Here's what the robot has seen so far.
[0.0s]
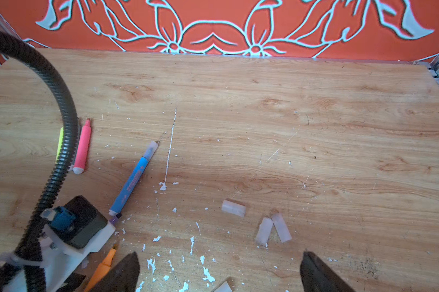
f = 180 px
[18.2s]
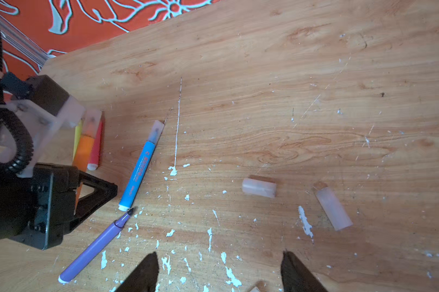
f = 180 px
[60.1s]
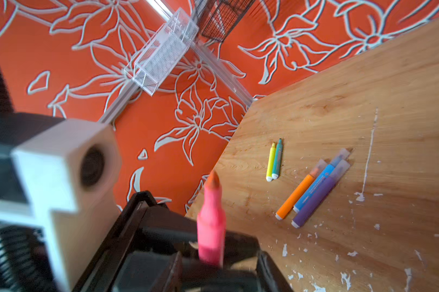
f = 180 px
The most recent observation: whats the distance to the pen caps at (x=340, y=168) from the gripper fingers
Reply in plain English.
Straight-line range from the fingertips to the pen caps at (x=340, y=168): 29.6 centimeters.
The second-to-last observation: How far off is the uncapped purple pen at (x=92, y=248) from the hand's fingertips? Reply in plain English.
Distance from the fingertips to the uncapped purple pen at (x=92, y=248): 23.1 centimeters.
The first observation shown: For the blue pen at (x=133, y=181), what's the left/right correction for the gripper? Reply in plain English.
I need to move sideways to line up with the blue pen at (x=133, y=181), and the move is 14.1 centimeters to the left.
